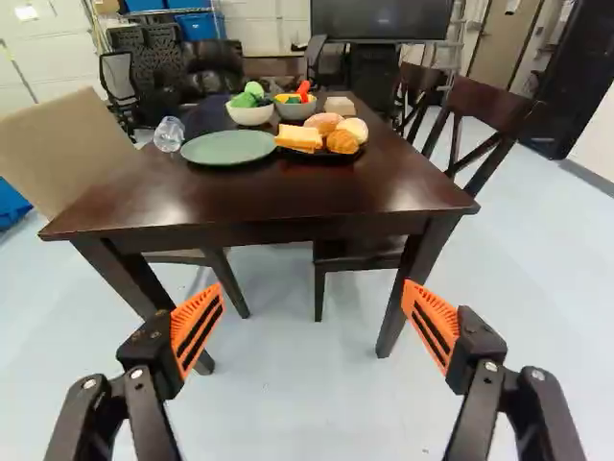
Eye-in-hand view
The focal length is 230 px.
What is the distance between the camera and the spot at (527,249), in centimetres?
137cm.
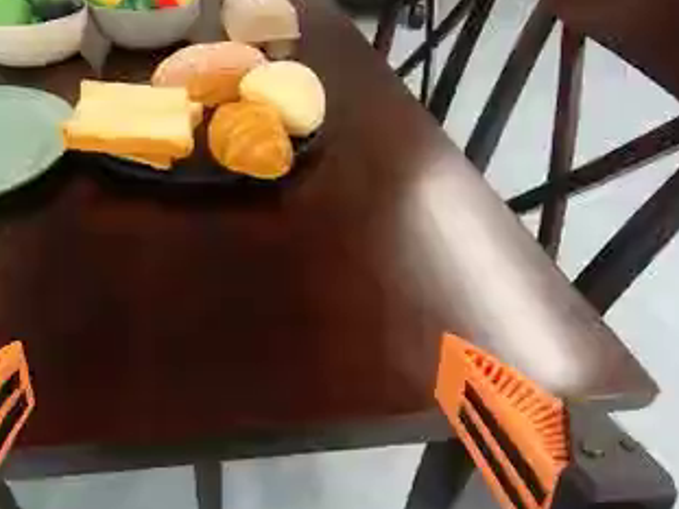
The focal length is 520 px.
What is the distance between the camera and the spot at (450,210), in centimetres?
47cm.
